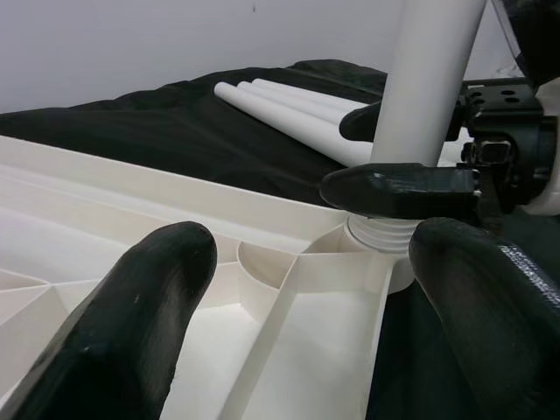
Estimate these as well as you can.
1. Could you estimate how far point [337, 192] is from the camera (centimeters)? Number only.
17.3
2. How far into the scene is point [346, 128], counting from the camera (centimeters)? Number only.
25.5
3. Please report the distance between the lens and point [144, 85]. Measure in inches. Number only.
20.6
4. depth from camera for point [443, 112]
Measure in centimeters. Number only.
18.1
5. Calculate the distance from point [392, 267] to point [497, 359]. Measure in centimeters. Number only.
13.8
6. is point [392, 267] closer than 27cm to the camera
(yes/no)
Yes.
